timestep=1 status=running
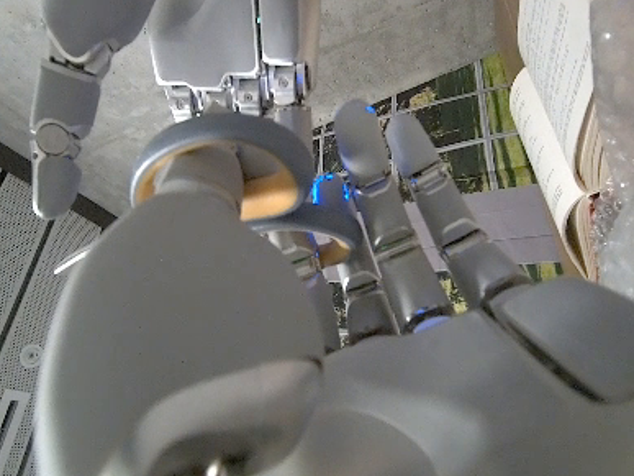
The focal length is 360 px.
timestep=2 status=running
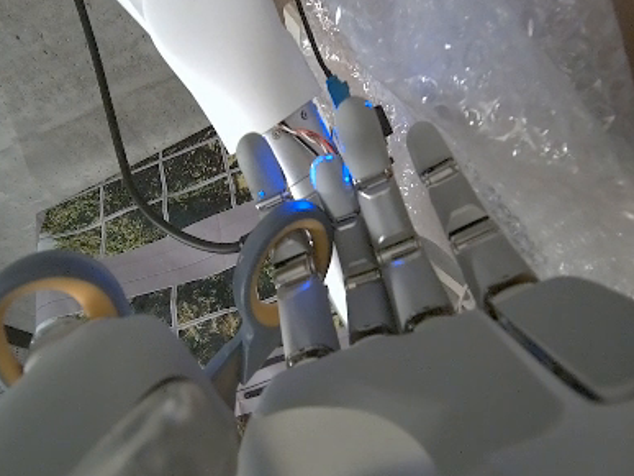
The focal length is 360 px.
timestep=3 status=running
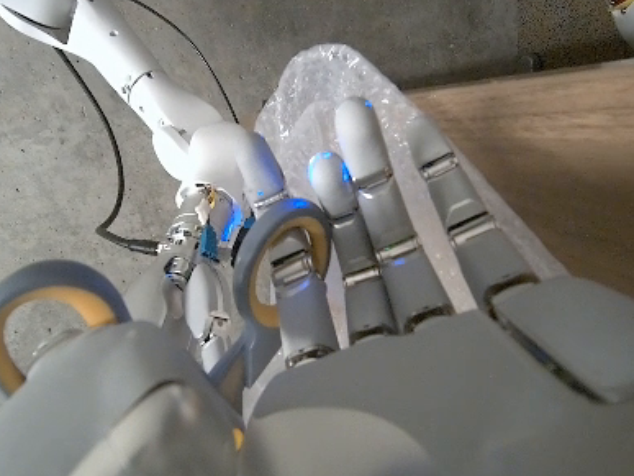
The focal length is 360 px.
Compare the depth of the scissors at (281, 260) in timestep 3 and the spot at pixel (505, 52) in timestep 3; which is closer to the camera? That's the scissors at (281, 260) in timestep 3.
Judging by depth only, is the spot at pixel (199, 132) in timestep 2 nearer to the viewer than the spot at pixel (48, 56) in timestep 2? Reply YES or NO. NO
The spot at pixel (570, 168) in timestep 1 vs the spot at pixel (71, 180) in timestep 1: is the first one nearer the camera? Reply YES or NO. NO
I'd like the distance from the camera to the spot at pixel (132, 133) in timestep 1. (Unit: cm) About 117.9 centimeters from the camera.
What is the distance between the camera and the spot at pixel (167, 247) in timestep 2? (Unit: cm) Approximately 97.5 centimeters.
